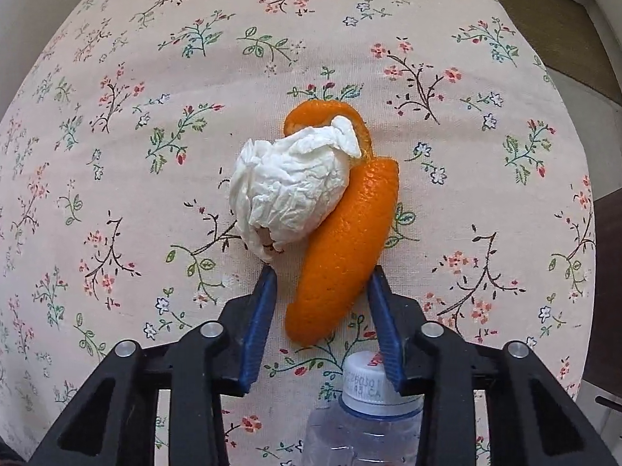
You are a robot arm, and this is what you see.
Out of the white cap at (370, 393) and the tissue at (288, 183), the one further from the camera is the tissue.
For the tissue at (288, 183), the width is 1.9 inches.
